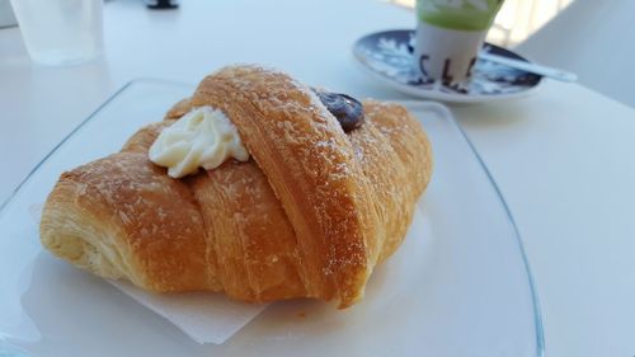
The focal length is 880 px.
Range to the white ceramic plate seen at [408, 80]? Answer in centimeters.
49.3
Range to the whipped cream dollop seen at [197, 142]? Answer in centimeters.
33.7
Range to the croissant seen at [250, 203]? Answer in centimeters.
32.2
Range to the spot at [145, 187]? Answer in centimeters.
32.5
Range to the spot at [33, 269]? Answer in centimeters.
32.2
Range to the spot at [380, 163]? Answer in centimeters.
34.8
